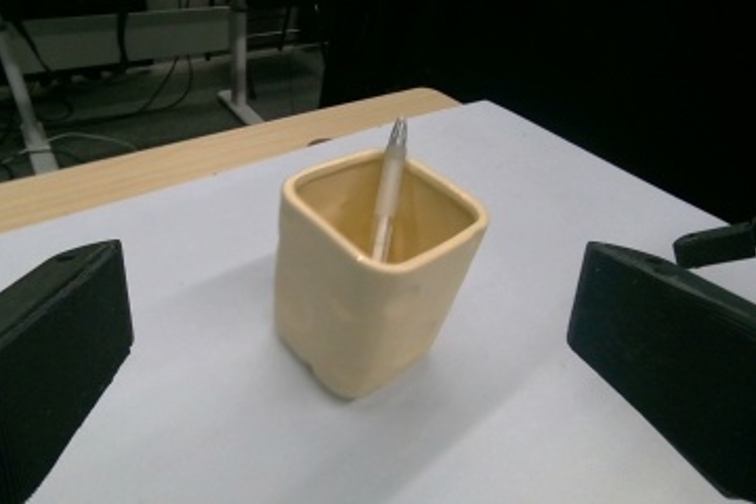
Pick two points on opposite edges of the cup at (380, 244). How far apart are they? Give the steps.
Real span: about 13.1 cm
Edges: (280, 337), (448, 182)
Span in the image = sqrt((448 - 280)^2 + (337 - 182)^2) = 229 px
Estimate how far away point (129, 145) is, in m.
1.549
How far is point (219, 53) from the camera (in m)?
2.174
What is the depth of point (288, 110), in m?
1.870
